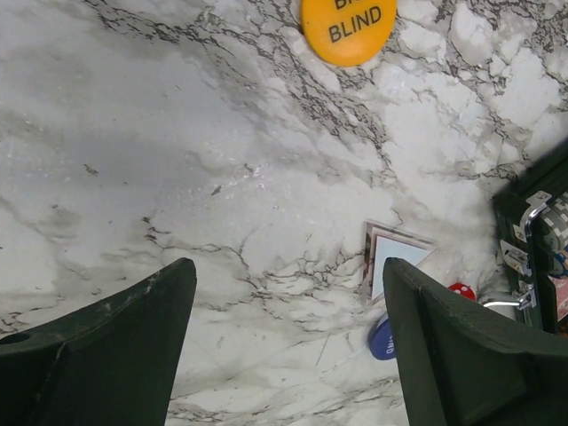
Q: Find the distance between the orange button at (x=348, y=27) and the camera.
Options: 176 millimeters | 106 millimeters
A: 176 millimeters
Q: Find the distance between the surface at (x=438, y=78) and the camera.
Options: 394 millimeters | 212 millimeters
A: 212 millimeters
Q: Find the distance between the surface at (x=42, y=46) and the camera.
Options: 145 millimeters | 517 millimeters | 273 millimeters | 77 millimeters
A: 145 millimeters
